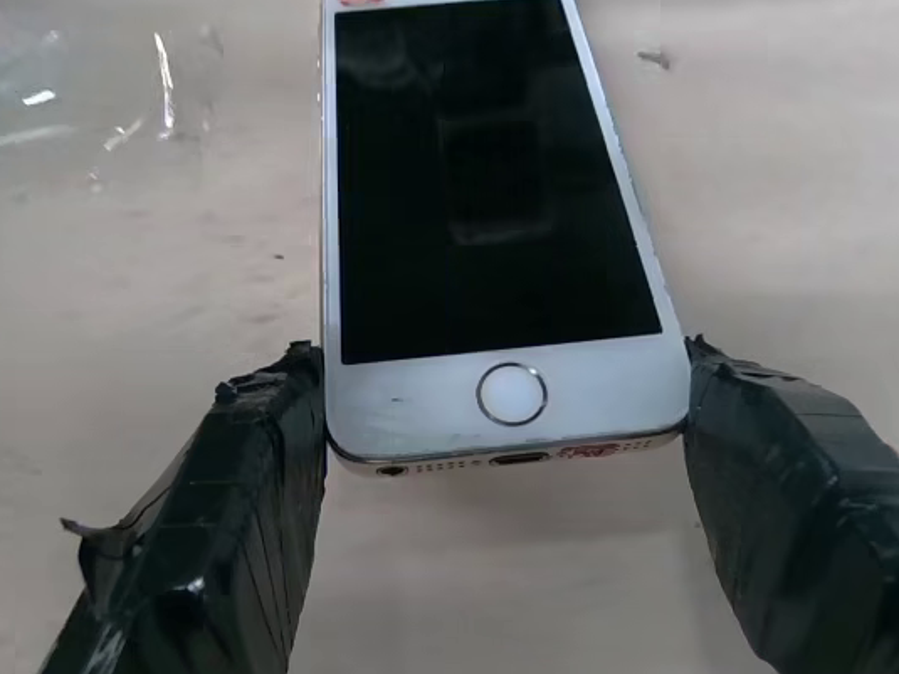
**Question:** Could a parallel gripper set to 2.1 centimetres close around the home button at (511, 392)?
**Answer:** Yes.

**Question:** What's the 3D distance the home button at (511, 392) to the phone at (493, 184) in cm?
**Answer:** Roughly 4.1 centimetres.

